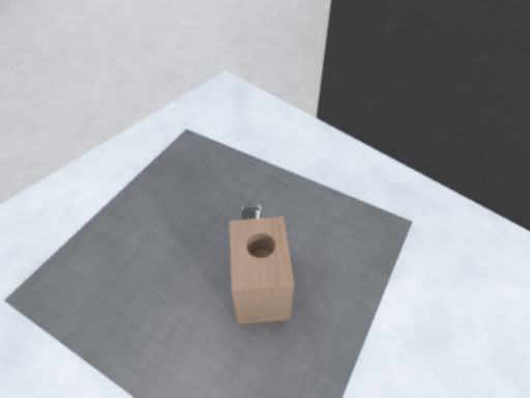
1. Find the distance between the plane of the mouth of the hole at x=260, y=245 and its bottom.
~3 centimeters
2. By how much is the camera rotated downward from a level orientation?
~52 deg
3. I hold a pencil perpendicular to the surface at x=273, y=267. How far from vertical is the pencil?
~0 deg
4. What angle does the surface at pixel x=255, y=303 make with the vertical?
~0 deg
